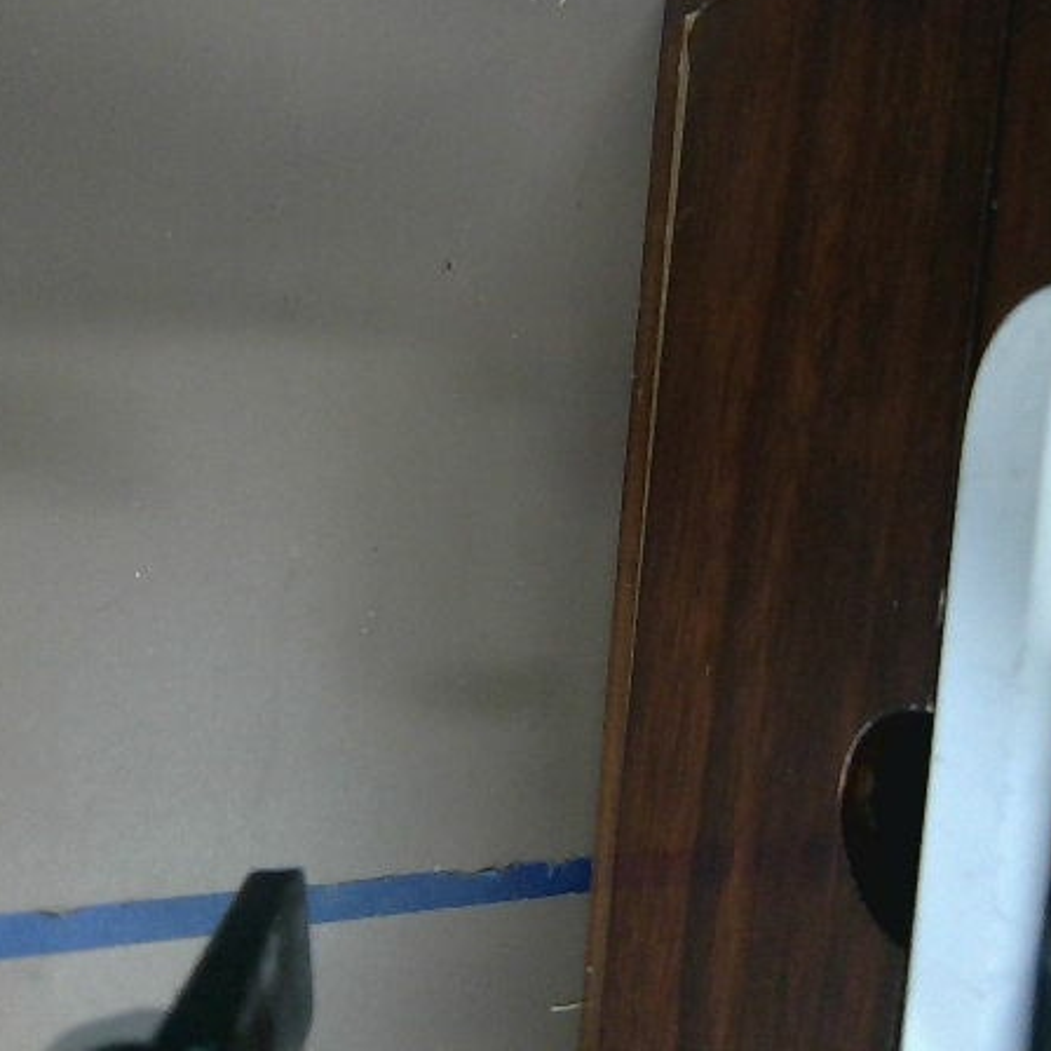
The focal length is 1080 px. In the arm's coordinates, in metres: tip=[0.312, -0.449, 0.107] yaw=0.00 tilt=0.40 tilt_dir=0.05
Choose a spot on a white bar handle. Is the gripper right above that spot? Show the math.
White bar handle: at (1016, 700)
Where the gripper would land: (421, 700)
Offset right in the picture ≈ 0.026 m
Offset up in the picture ≈ 0.036 m
Picture right, in the arm's axes = (cos(yaw), sin(yaw)) = (cos(0.00), sin(0.00)) = (1.000, 0.000)
Picture up, in the arm's axes = (-sin(yaw), cos(yaw)) = (0.000, 1.000)
Move = offset right * picture right + offset up * picture up = 0.026 * (1.000, 0.000) + 0.036 * (0.000, 1.000) = (0.026, 0.036) m
New position = tip + move = (0.312, -0.449) + (0.026, 0.036) = (0.338, -0.413) m
Distance to move = sqrt(0.026^2 + 0.036^2) = 0.044 m
Lined up (within 0.02 m)? 0.044 >= 0.02, so no
